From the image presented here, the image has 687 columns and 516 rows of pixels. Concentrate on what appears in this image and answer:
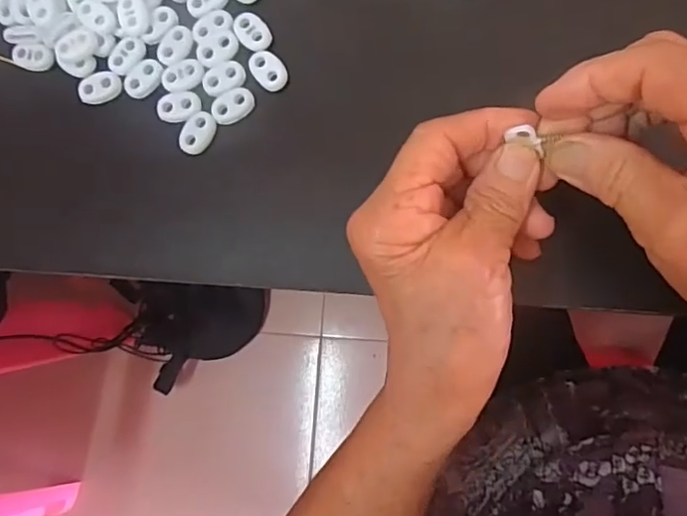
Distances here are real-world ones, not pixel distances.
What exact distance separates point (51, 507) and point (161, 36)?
1.088m

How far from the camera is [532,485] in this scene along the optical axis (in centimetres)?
30.9

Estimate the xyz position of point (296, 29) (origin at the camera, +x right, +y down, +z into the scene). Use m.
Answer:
(-0.024, -0.119, 0.291)

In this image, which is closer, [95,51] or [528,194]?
[528,194]

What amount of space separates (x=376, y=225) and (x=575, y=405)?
22.8 centimetres

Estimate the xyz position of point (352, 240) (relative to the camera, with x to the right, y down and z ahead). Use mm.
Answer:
(4, -7, 211)

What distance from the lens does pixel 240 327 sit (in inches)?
42.32

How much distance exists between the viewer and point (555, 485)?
0.303m

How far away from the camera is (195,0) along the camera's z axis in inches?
11.69

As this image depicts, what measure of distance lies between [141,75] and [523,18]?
0.199m

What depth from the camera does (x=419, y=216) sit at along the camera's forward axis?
203mm

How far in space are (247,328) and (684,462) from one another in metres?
0.861

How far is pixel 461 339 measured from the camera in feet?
0.667

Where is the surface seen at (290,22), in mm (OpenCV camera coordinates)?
(-27, -123, 292)

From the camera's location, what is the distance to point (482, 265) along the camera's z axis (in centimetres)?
19.8

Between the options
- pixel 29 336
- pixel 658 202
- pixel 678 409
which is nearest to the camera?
pixel 658 202

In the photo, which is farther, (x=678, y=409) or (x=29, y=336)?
(x=29, y=336)

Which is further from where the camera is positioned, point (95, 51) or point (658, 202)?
point (95, 51)

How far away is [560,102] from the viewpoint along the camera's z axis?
7.75 inches

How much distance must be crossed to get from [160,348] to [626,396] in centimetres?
86.2

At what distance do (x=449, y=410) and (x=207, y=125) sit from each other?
18.2 centimetres

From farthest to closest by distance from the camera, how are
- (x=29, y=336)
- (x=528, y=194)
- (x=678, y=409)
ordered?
(x=29, y=336) → (x=678, y=409) → (x=528, y=194)

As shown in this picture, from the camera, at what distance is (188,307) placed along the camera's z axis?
1.033m
